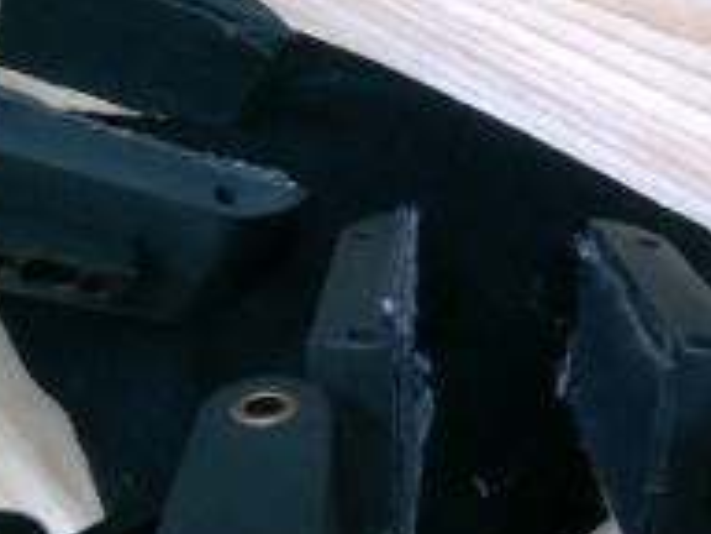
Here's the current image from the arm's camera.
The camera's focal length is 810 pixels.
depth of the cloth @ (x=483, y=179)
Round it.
~11 cm
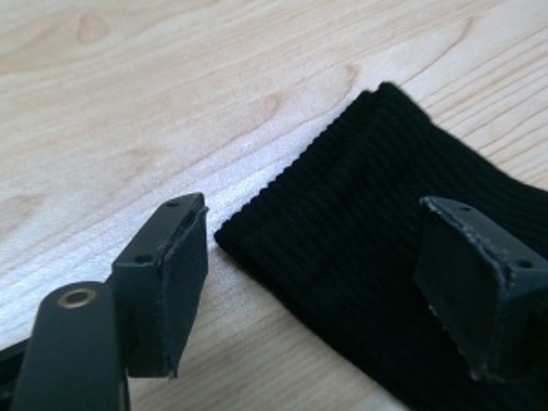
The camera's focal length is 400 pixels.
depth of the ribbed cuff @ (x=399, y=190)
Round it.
~11 cm
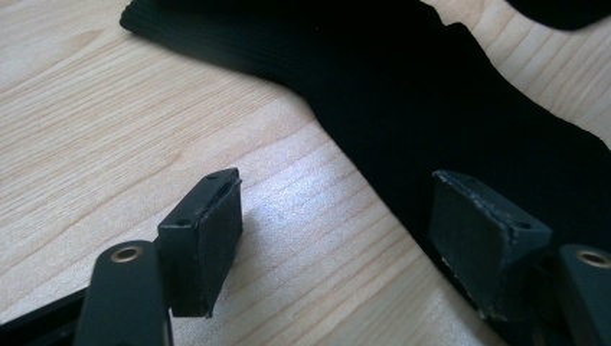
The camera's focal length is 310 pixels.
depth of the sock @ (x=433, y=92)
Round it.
~13 cm
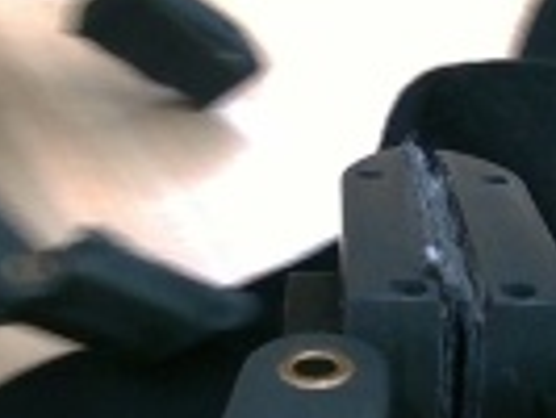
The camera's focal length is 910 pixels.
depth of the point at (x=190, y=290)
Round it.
~17 cm
